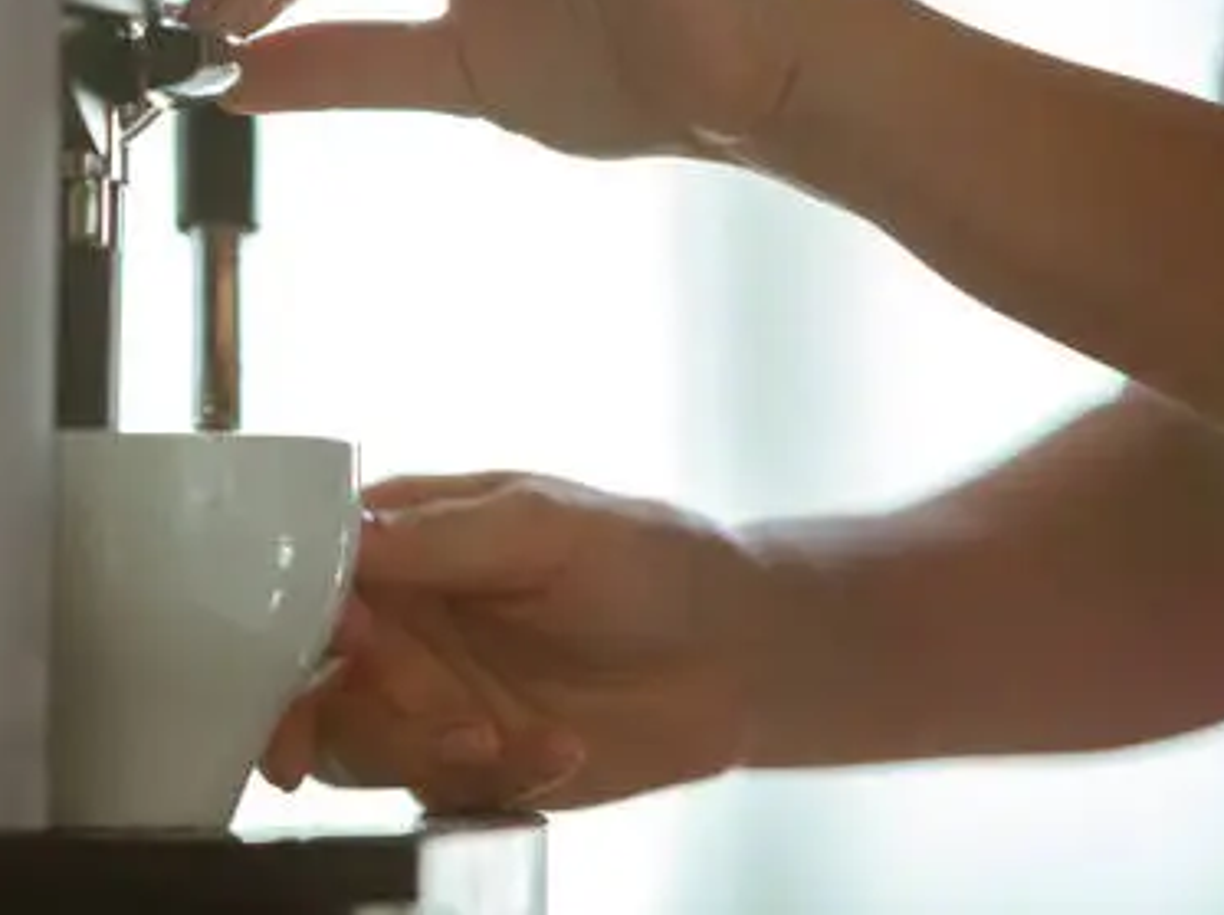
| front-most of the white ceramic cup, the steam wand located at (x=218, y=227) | white ceramic cup |
